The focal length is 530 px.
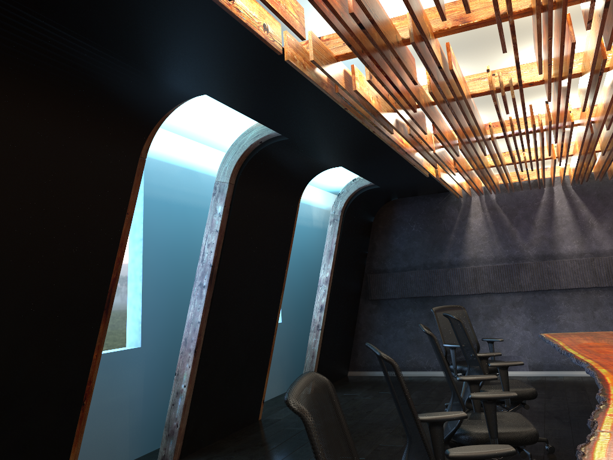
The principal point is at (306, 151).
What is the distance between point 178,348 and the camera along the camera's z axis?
6.10m

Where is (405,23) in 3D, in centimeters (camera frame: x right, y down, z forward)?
(66, -85, 352)

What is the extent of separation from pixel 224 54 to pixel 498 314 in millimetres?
7211

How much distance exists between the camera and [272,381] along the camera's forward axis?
7.93 metres

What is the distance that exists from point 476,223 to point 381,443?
4.74m

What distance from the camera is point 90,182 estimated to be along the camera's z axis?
12.5 ft

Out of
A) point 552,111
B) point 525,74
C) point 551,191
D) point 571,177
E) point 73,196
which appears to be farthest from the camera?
point 551,191

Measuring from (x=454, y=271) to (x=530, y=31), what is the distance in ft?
18.1

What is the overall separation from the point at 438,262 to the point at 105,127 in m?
6.91

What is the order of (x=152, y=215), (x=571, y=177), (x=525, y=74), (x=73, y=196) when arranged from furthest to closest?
(x=571, y=177) → (x=152, y=215) → (x=525, y=74) → (x=73, y=196)

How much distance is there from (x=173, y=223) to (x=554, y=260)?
6053 millimetres

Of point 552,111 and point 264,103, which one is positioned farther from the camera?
point 552,111

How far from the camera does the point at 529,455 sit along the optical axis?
14.1 ft

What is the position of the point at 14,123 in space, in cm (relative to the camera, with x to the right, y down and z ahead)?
(-180, -17, 323)

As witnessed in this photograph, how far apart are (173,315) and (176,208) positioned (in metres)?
1.26

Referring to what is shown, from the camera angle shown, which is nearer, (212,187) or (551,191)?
(212,187)

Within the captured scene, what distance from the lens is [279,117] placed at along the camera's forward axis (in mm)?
4711

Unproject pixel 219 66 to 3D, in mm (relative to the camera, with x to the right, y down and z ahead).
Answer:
(-599, -580, 3608)

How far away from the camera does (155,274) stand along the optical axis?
5.95 metres

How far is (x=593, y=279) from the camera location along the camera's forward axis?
818 centimetres

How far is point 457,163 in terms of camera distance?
6.50m

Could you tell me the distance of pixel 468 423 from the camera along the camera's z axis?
355cm

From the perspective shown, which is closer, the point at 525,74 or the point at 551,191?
the point at 525,74
